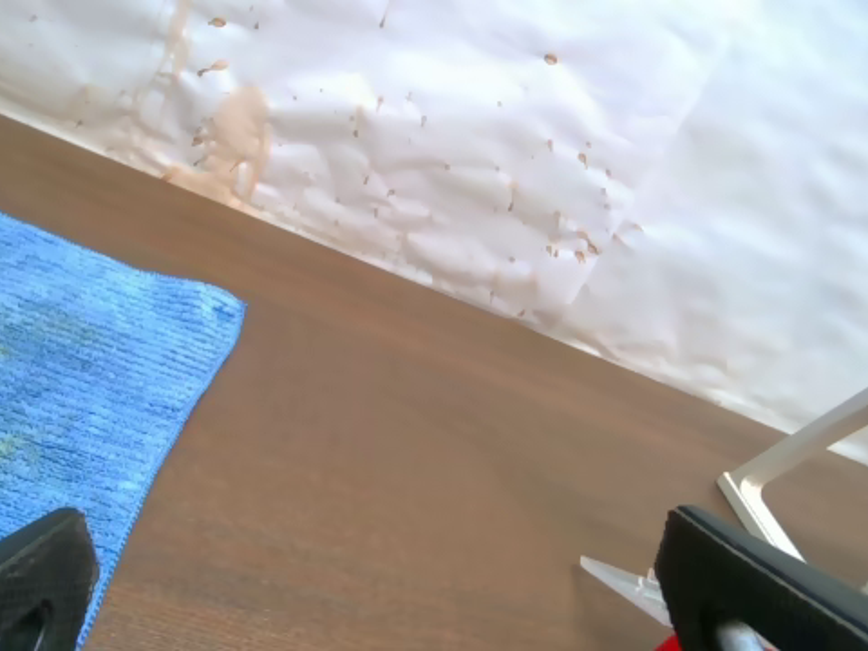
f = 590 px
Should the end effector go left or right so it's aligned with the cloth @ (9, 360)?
left

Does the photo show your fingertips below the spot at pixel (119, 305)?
yes

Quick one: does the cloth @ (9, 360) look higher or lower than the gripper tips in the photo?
higher

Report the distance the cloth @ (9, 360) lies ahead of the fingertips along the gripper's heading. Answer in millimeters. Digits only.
188

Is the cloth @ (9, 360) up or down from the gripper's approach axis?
down

